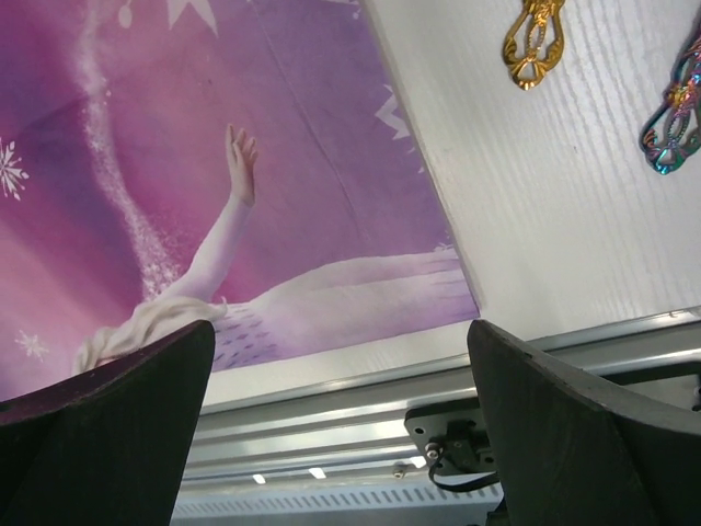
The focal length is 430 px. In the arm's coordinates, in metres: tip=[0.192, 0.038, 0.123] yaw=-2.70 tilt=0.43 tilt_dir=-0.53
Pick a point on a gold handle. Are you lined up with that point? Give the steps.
Gold handle: at (533, 38)
Going straight down, the gripper lands at: (391, 208)
Offset right in the image ≈ 0.059 m
Offset up in the image ≈ 0.087 m
Image right, in the arm's axes = (cos(yaw), sin(yaw)) = (cos(-2.70), sin(-2.70)) = (-0.904, -0.427)
Image up, in the arm's axes = (-sin(yaw), cos(yaw)) = (0.427, -0.904)
Move = offset right × image right + offset up × image up = 0.059 × (-0.904, -0.427) + 0.087 × (0.427, -0.904) = (-0.016, -0.104) m
Target = tip + move = (0.192, 0.038) + (-0.016, -0.104) = (0.176, -0.066) m
Length of the move = √((-0.016)² + (-0.104)²) = 0.105 m
Lined up (within 0.02 m)? 0.105 ≥ 0.02, so no
